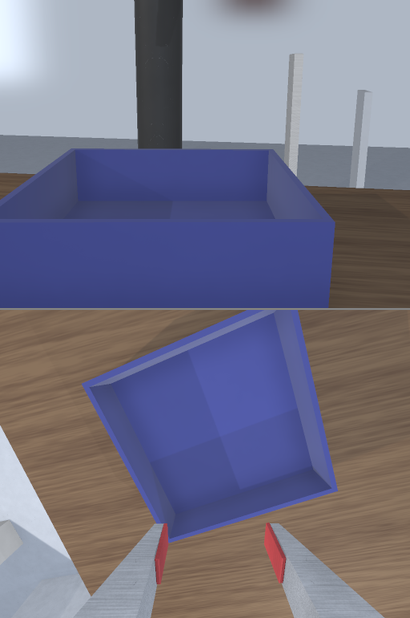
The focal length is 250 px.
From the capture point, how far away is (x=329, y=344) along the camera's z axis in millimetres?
362

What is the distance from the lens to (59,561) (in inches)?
59.61

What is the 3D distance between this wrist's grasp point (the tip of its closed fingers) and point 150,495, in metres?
0.244

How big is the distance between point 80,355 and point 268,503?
1.203 feet

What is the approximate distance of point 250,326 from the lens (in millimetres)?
353

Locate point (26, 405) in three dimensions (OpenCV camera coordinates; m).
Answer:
(-0.293, -0.096, 0.406)

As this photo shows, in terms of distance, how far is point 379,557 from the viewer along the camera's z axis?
0.497 metres

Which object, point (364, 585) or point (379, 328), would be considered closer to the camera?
point (379, 328)

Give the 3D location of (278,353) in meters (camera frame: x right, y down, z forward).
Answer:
(0.108, -0.162, 0.365)

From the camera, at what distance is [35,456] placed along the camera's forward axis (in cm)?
43.8

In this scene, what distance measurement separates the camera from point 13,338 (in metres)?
0.370

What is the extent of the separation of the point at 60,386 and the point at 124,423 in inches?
4.74

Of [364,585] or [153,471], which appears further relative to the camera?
[364,585]

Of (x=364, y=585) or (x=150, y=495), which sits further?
(x=364, y=585)

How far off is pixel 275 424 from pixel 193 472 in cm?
16.0

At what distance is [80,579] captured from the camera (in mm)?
1482

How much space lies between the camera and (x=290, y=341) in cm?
31.9

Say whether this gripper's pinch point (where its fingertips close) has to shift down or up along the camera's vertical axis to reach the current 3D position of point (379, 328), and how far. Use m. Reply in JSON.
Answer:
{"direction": "up", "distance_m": 0.237}

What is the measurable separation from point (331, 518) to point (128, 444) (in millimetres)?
389

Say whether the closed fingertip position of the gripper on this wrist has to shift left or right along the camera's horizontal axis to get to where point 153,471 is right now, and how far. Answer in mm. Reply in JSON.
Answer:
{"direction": "left", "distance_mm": 98}

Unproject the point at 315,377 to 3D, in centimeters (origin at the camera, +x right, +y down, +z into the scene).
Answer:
(16.8, -13.1, 37.9)

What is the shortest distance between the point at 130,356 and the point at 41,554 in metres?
1.586

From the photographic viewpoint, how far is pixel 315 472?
0.417m

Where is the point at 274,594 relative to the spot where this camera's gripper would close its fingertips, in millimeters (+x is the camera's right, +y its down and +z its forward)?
(143, 238, 379)

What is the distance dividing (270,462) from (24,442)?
1.395 feet
